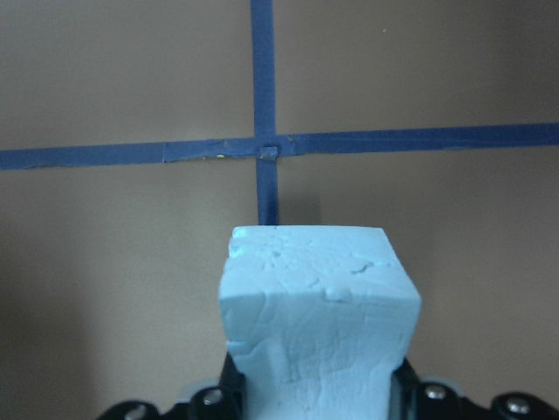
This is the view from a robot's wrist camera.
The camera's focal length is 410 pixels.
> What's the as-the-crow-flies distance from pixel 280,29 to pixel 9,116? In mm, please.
139 mm
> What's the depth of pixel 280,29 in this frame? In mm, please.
182 mm
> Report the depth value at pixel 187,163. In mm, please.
195 mm
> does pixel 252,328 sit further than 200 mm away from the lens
no
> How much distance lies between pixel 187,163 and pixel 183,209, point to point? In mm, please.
23 mm
